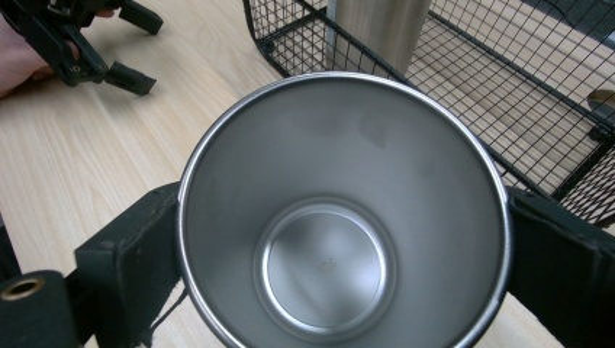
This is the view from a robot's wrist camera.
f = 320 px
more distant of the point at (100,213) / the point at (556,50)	The point at (556,50)
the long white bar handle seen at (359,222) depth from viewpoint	Not in frame
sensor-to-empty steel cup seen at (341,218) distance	123 mm
